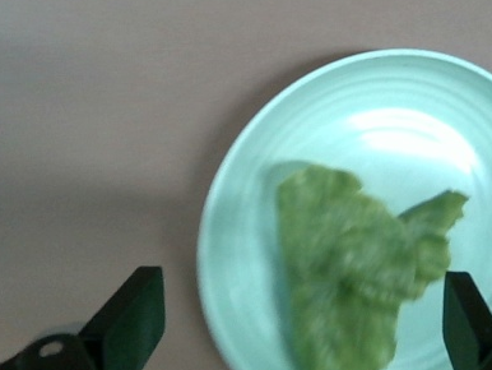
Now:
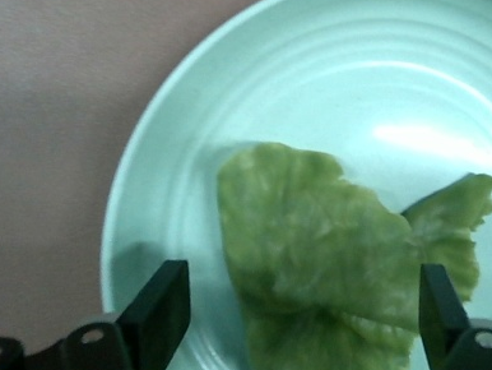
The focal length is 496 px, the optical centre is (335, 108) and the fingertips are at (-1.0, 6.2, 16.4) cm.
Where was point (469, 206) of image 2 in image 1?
[447, 213]
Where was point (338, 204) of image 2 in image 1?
[358, 210]
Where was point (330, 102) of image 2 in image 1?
[355, 135]
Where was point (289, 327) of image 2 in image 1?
[320, 290]
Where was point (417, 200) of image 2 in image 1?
[411, 207]
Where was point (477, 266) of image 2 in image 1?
[450, 255]
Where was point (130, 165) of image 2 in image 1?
[223, 175]
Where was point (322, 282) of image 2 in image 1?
[344, 261]
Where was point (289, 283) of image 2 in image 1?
[322, 261]
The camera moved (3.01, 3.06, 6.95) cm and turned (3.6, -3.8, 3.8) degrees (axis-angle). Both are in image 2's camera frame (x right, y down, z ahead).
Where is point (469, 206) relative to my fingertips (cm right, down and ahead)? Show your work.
Match in image 1: (447, 213)
Lens distortion: small
With the camera's turn undone = (447, 213) rotated by (-3.6, 3.8, -3.8) degrees = (492, 239)
Disparity in y = 239 − 206 = 33 px
Pixels from centre = 239 − 108 = 131 px
Depth = (focal length × move down − pixels from centre × move ahead) ÷ disparity = (496 × 3.06 − 131 × 6.95) ÷ 33 = (1517.76 − 910.45) ÷ 33 = 607.31 ÷ 33 = 18.4 cm
Right of the camera = (x − centre x) × depth ÷ focal length = (469 − 335) × 18.4 ÷ 496 = 5.0 cm
Down from the camera = (y − centre y) × depth ÷ focal length = (206 − 108) × 18.4 ÷ 496 = 3.6 cm
Offset = (right, down, depth) − fingertips = (5.0, 3.6, 18.4) − (-1.0, 6.2, 16.4) = (6.0, -2.6, 2.0) cm
Between the fingers? no
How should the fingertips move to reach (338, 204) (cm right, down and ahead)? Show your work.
Match in image 1: (358, 210)
Lens distortion: small
With the camera's turn undone = (358, 210) rotated by (-3.6, 3.8, -3.8) degrees = (400, 241)
Disparity in x = 400 − 338 = 62 px
Pixels from centre = 400 − 335 = 65 px
Depth = (focal length × move right − pixels from centre × move ahead) ÷ disparity = (496 × 3.01 − 65 × 6.95) ÷ 62 = (1492.96 − 451.75) ÷ 62 = 1041.21 ÷ 62 = 16.8 cm
Right of the camera = (x − centre x) × depth ÷ focal length = (338 − 335) × 16.8 ÷ 496 = 0.1 cm
Down from the camera = (y − centre y) × depth ÷ focal length = (204 − 108) × 16.8 ÷ 496 = 3.3 cm
Offset = (right, down, depth) − fingertips = (0.1, 3.3, 16.8) − (-1.0, 6.2, 16.4) = (1.1, -2.9, 0.4) cm
Between the fingers? no
